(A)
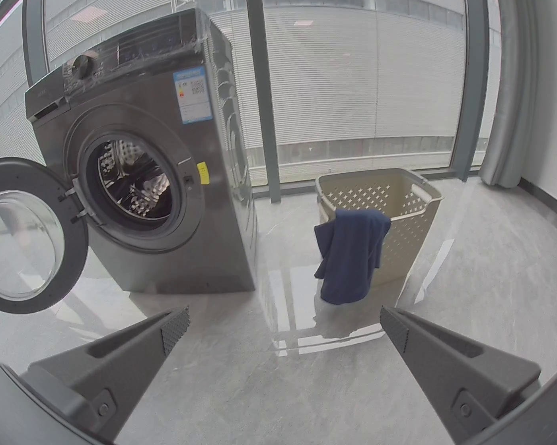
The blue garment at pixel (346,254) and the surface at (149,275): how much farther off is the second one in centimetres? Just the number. 15.1
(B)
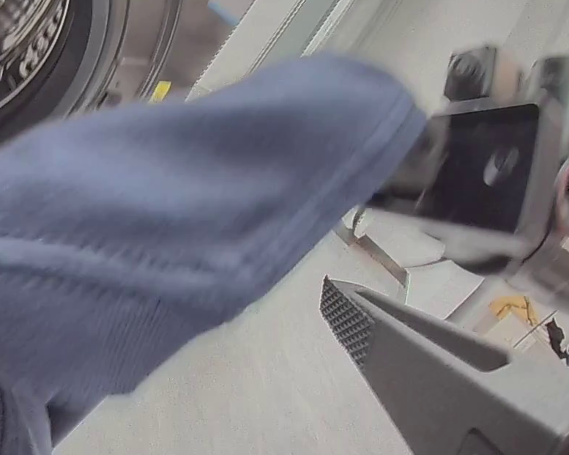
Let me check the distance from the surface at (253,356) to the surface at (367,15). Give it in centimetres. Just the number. 181.5
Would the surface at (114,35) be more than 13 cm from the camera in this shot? yes
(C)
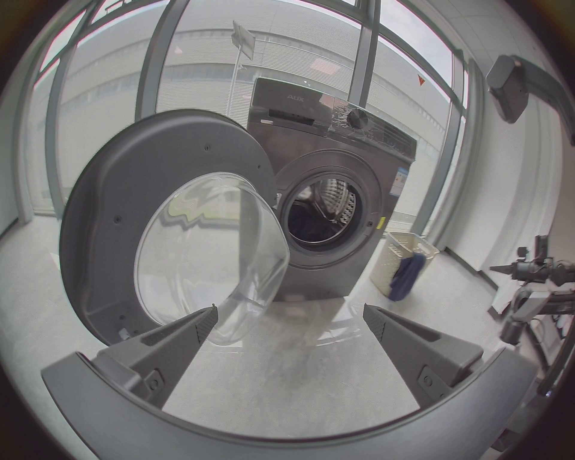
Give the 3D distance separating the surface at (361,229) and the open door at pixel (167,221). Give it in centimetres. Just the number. 60.3
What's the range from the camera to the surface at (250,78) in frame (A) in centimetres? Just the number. 92.9
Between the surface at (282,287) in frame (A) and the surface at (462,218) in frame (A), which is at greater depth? surface at (462,218) in frame (A)
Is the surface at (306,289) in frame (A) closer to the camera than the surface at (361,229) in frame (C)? no
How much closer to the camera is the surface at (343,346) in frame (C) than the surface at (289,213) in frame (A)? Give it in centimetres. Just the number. 58.5
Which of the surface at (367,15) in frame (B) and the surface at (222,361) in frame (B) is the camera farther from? surface at (367,15) in frame (B)
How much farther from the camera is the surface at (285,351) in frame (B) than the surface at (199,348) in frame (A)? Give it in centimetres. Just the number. 59.7
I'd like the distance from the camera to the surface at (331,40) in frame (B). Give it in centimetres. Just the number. 201.2
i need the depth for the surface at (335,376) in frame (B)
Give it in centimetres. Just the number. 128.4
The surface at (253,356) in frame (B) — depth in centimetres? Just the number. 104.5
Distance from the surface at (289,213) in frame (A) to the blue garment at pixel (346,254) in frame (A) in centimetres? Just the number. 64.4
